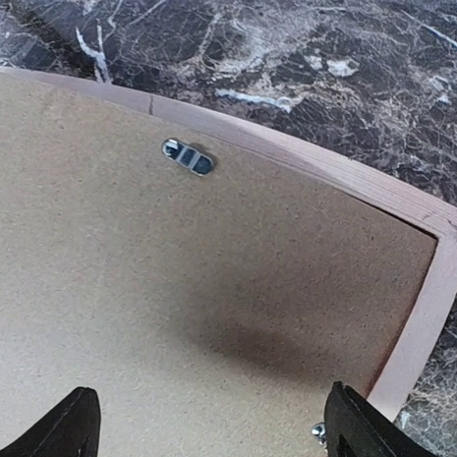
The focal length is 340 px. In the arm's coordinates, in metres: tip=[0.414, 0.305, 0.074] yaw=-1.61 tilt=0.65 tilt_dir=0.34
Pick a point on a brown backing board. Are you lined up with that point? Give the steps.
Brown backing board: pixel (73, 260)
Going straight down, the gripper lands at: (236, 379)
Error right in the image ≈ -0.070 m
Error up in the image ≈ 0.048 m
Image right, in the arm's axes = (cos(yaw), sin(yaw)) = (cos(-1.61), sin(-1.61)) = (-0.039, -0.999)
Image up, in the arm's axes = (-sin(yaw), cos(yaw)) = (0.999, -0.039)
Move = error right · image right + error up · image up = -0.070 · (-0.039, -0.999) + 0.048 · (0.999, -0.039) = (0.051, 0.068) m
Target = tip + move = (0.414, 0.305) + (0.051, 0.068) = (0.465, 0.373) m
Distance to move = √(0.051² + 0.068²) = 0.085 m
Lined up (within 0.02 m)? 0.085 ≥ 0.02, so no
